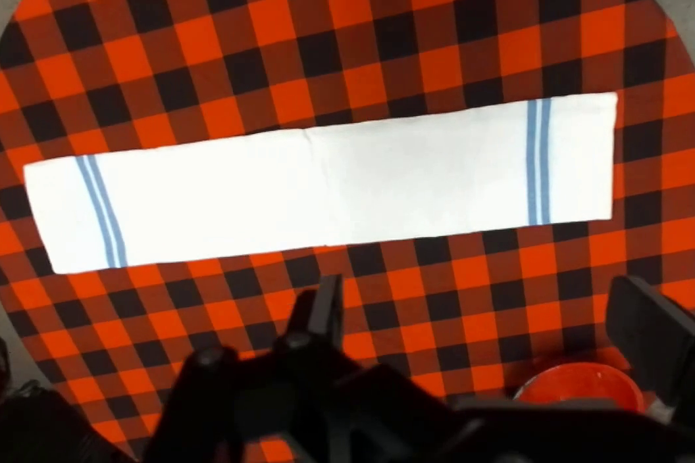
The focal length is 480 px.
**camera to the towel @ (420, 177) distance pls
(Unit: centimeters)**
Roughly 54 centimeters.

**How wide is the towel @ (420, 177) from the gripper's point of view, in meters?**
Close to 0.14 meters.

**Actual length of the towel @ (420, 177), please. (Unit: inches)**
Probably 27 inches.

